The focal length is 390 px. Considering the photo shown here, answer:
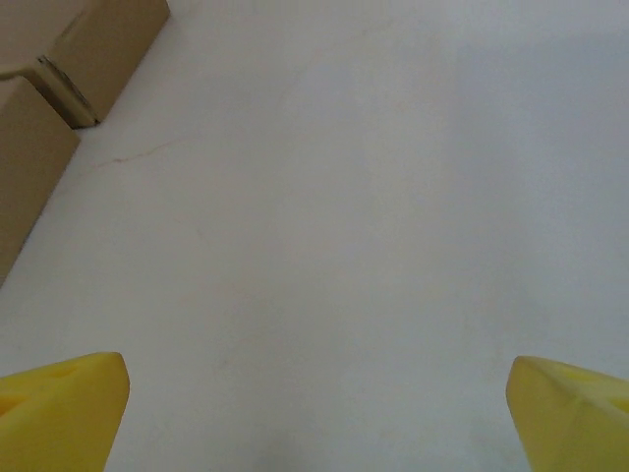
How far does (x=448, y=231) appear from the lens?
0.541 feet

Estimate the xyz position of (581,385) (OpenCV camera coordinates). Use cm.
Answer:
(5.3, 2.9, 7.5)

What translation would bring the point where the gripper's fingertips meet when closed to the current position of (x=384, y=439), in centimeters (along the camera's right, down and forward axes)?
(2.3, 3.4, 3.4)

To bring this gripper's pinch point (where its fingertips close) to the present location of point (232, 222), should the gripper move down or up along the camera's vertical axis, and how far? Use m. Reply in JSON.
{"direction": "up", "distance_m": 0.040}

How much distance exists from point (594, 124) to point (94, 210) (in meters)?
0.266

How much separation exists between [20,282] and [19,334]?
0.034 metres

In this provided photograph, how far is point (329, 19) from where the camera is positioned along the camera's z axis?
28.6 cm

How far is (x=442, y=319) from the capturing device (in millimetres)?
145

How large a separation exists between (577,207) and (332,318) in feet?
0.362

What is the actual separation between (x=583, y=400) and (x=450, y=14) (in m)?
0.259

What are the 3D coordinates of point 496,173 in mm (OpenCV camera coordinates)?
(84, -29, 176)

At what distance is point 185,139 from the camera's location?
0.801ft

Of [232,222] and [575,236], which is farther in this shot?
[232,222]

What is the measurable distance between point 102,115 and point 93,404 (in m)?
0.253

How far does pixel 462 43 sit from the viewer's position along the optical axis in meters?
0.234

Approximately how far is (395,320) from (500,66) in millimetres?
162

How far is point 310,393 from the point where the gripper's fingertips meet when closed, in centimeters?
5.3

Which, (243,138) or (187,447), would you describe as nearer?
(187,447)

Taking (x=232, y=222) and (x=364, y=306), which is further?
(x=232, y=222)

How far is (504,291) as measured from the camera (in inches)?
5.73

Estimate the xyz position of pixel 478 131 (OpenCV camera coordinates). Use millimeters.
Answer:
(83, -52, 192)

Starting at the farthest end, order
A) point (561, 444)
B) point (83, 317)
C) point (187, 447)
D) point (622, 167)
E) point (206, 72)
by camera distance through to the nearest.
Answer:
point (206, 72)
point (83, 317)
point (622, 167)
point (187, 447)
point (561, 444)

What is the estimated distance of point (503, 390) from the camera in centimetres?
12.7

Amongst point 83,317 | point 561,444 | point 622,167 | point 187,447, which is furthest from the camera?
point 83,317

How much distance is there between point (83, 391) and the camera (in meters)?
0.079

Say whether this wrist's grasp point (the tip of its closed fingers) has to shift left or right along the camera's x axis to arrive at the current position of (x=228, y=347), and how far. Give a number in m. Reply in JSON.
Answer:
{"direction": "left", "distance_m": 0.036}

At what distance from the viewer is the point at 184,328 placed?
168mm
